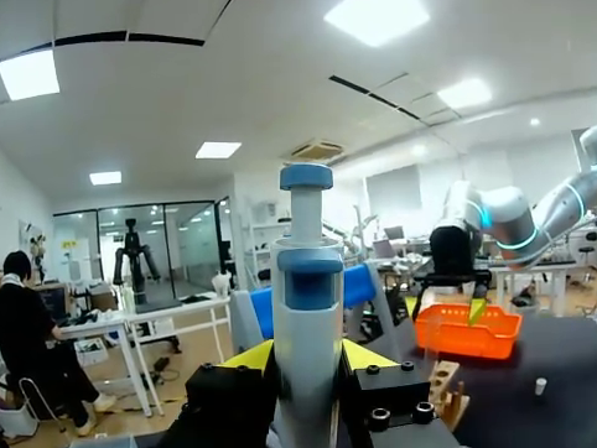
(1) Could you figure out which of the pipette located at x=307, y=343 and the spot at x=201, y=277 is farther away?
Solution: Looks like the spot at x=201, y=277.
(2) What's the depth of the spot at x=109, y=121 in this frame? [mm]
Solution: About 2214 millimeters from the camera.
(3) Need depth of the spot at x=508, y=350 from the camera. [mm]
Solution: Looks like 400 millimeters.
